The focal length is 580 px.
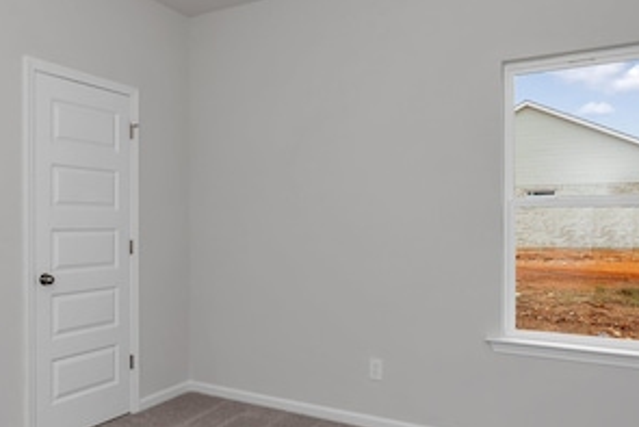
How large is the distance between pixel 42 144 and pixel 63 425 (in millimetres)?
1635

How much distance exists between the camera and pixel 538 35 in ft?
10.7

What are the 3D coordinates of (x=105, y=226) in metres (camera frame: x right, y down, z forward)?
(-1.38, 0.09, 3.52)

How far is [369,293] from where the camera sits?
12.0ft

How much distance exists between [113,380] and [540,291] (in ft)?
8.60

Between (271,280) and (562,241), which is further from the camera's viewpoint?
(271,280)

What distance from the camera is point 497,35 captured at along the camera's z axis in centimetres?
334

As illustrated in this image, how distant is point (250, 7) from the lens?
409 centimetres

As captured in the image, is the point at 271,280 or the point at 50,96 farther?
the point at 271,280

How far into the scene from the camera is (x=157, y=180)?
3.96m

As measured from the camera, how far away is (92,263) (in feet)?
11.2

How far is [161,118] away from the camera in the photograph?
4016 mm

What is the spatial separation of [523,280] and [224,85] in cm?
238

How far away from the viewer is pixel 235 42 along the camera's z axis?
13.6 ft

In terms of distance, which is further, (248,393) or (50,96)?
(248,393)

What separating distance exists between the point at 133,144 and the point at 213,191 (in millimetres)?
701

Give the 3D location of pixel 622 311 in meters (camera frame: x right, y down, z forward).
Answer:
(1.54, 0.51, 3.17)

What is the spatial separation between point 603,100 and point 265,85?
203cm

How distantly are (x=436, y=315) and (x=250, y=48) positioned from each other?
7.23 ft

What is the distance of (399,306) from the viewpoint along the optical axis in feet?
11.6

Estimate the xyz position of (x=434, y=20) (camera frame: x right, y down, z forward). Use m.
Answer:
(0.64, -1.11, 3.50)
